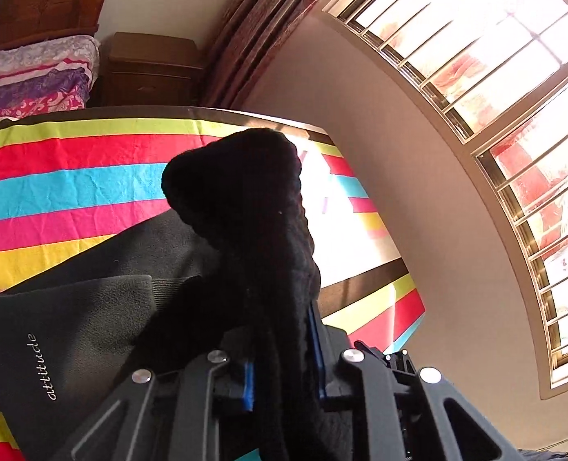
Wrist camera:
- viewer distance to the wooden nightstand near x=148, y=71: 80.8 cm
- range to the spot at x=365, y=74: 69.7 cm
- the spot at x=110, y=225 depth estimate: 25.2 cm
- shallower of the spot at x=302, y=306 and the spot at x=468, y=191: the spot at x=302, y=306
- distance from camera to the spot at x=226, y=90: 106.5 cm
